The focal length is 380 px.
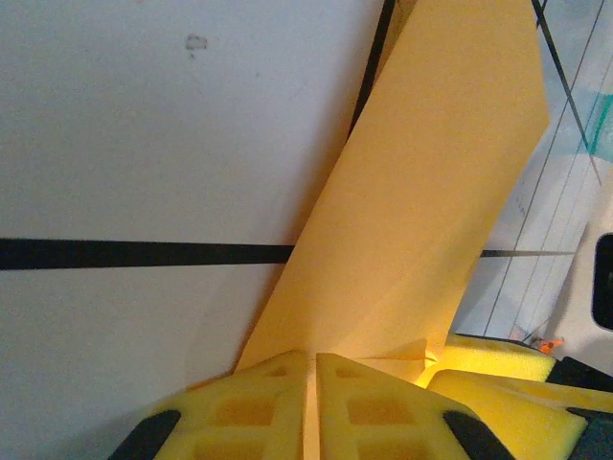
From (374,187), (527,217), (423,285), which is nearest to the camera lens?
(374,187)

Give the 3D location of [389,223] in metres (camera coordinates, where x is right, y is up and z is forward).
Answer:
(0.023, 0.002, 0.103)

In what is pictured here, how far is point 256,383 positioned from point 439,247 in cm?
8.3

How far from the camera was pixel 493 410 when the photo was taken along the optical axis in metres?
0.109

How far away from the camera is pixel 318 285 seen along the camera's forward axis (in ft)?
0.293

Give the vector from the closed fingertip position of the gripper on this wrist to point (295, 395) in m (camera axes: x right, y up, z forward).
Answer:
(-0.003, 0.004, -0.024)

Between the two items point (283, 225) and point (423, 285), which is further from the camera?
point (423, 285)

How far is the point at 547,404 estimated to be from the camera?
104mm

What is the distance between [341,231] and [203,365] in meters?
0.042

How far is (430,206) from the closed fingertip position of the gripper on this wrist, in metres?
0.060

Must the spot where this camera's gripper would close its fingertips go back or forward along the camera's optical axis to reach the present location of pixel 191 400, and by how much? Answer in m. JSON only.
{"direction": "back", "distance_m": 0.026}

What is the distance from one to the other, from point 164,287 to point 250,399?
2.8cm

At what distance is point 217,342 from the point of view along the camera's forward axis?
7.4 centimetres

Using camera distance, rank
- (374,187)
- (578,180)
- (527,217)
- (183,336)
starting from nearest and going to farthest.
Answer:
(183,336) < (374,187) < (527,217) < (578,180)

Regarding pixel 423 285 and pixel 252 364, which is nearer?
pixel 252 364

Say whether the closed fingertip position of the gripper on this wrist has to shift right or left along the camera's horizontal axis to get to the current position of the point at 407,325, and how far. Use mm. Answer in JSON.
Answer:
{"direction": "right", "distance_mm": 34}

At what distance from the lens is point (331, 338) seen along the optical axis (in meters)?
0.099

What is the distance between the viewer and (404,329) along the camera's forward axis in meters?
0.130

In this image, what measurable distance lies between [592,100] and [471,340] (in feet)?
0.785

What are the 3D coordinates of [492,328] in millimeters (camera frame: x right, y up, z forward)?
(133, -68, 265)

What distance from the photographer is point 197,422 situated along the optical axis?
6.1 cm

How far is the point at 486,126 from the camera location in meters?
0.127

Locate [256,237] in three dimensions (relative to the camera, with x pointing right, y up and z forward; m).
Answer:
(-0.009, -0.001, 0.073)

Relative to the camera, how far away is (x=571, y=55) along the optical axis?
20.2 centimetres

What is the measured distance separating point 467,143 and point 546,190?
0.179 meters

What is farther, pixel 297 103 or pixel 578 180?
pixel 578 180

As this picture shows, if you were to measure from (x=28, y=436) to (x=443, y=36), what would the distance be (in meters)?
0.116
